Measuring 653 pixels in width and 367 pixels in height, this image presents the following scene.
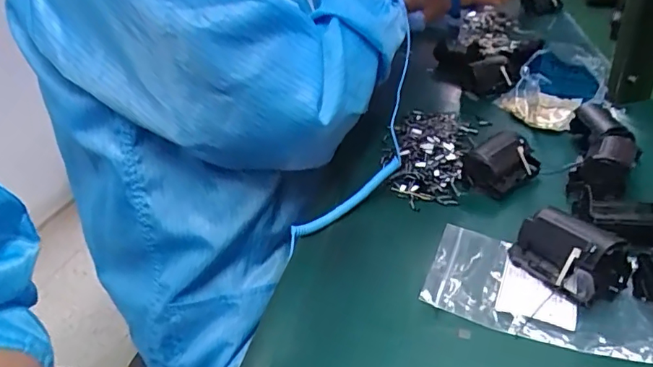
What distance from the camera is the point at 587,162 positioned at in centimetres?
46.5

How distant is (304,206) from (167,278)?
0.523 ft

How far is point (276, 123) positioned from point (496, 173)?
0.208 meters

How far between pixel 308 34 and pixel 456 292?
236 mm

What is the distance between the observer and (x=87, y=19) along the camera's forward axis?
42.4 centimetres

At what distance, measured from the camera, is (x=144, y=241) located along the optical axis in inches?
20.39

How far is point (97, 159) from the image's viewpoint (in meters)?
0.493

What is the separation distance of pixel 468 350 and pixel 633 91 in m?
0.457

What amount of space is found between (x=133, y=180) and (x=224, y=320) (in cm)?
17.1

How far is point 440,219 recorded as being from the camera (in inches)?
17.69

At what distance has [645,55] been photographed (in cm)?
57.6

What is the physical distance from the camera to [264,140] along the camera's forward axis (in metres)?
0.433

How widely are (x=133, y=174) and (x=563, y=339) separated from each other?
38.9 cm

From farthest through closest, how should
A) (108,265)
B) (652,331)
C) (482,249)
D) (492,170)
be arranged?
(108,265)
(492,170)
(482,249)
(652,331)

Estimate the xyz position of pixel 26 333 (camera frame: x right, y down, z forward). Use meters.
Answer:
(-0.184, 0.092, 0.312)

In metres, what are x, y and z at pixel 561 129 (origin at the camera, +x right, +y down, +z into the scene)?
(0.272, -0.062, 0.588)

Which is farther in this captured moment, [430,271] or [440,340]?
[430,271]

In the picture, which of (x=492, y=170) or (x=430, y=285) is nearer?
(x=430, y=285)

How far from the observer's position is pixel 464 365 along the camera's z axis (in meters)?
0.323

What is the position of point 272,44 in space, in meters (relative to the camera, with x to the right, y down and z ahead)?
(-0.043, -0.111, 0.407)

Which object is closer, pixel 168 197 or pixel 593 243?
pixel 593 243

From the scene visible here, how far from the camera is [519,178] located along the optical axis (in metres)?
0.489

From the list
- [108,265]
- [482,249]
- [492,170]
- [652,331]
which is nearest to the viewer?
[652,331]
